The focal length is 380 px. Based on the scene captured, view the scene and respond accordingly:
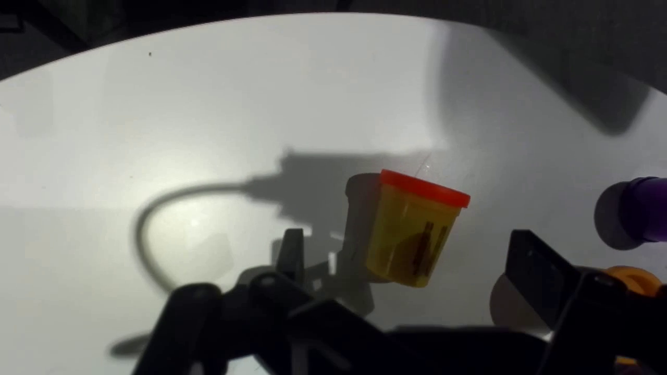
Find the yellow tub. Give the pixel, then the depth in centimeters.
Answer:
(404,245), 20.2 centimeters

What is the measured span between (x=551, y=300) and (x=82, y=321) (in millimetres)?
232

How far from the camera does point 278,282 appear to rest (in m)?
0.11

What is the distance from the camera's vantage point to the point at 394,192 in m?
0.21

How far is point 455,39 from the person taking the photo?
0.25 meters

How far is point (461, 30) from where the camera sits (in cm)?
25.0

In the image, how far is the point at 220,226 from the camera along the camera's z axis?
22.5 centimetres

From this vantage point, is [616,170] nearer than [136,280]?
No

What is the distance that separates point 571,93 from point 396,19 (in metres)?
0.13

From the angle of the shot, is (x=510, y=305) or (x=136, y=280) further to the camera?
(x=510, y=305)

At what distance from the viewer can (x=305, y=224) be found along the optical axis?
0.765ft

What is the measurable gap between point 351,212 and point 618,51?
3.929 ft

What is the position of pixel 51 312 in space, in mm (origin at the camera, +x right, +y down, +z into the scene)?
(-156, 67, 210)

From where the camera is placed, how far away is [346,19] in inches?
9.31

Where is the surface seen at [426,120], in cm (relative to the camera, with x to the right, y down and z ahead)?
(5.9, -4.5, 24.6)

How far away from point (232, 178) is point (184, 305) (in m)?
0.13

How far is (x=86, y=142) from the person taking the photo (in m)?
0.21

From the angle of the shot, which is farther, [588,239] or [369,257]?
[588,239]
